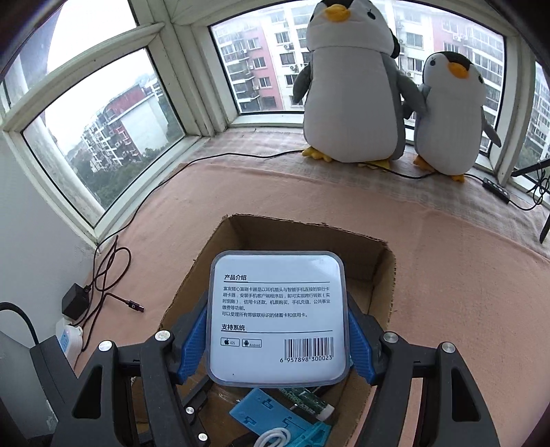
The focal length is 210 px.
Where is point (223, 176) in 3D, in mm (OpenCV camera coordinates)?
(-98, -115, 378)

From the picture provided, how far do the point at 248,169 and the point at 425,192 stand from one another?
1.007ft

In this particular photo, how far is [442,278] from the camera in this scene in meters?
0.183

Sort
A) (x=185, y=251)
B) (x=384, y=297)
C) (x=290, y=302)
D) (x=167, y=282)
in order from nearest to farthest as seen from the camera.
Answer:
(x=290, y=302) < (x=384, y=297) < (x=167, y=282) < (x=185, y=251)

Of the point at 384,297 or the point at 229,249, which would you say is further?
the point at 229,249

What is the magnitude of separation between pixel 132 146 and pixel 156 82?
180 mm

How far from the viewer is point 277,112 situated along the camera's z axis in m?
0.471

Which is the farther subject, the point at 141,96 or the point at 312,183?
the point at 141,96

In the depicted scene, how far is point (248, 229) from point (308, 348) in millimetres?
157

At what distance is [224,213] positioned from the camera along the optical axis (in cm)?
31.6

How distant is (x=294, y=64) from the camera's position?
0.347 meters

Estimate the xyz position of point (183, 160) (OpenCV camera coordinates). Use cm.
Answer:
(-23.2, -19.7, 47.2)

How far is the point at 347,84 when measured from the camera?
224 mm

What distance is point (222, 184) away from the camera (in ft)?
1.194

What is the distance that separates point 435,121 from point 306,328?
0.333 metres

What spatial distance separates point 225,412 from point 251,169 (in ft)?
1.207

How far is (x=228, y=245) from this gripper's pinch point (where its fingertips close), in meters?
0.113

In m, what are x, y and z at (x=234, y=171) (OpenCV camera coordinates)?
(-0.077, -0.126, 0.380)

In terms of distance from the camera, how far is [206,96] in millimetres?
432

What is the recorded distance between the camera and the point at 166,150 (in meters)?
0.478

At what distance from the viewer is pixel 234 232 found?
0.751 feet

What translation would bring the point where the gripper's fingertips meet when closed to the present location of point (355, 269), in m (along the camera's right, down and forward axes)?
(0.077, -0.006, 0.068)

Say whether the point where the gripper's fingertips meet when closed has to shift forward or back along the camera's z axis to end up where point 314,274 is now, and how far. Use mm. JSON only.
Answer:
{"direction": "back", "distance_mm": 27}

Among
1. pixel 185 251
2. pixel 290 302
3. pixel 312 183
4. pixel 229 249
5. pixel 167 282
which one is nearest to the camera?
pixel 290 302

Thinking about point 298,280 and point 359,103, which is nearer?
point 298,280

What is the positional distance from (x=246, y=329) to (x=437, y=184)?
35.2 cm

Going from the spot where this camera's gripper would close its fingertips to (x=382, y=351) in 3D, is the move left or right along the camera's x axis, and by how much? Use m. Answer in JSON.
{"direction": "right", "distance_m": 0.041}
